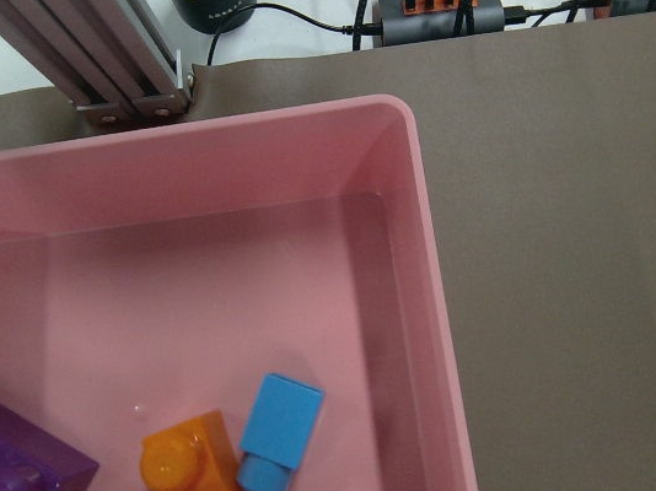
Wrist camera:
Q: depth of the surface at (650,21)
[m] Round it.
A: around 0.35 m
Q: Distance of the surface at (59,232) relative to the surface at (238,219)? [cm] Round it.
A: around 11 cm
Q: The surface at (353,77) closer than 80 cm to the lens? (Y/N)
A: Y
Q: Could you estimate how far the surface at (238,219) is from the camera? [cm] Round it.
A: around 34 cm
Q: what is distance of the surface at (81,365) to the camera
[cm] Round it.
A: around 33 cm
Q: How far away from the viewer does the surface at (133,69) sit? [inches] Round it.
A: around 12 in
